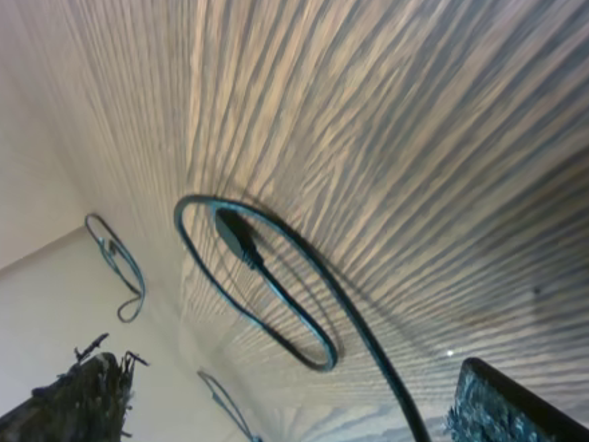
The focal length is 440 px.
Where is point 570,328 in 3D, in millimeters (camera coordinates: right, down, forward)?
(65, 25, 100)

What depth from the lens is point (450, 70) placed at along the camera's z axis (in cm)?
8.7

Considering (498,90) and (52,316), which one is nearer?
(498,90)

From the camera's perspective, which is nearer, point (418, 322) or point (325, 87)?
point (325, 87)

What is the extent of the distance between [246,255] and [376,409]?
0.344ft

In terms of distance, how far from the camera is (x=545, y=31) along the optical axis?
0.070 metres

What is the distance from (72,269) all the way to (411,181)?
1.074m

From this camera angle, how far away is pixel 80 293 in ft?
3.327

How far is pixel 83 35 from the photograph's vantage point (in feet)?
0.821

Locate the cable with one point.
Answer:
(273,281)

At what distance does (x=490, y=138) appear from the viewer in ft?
0.292

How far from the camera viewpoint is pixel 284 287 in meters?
0.228

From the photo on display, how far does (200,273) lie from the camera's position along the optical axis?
1.173 feet

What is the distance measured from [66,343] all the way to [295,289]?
94.7 centimetres

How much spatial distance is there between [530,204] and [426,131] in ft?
0.090

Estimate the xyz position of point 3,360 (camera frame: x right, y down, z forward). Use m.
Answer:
(-0.629, 0.302, 0.936)

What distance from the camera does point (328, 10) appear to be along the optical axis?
0.336 ft

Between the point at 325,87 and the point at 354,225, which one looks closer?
the point at 325,87
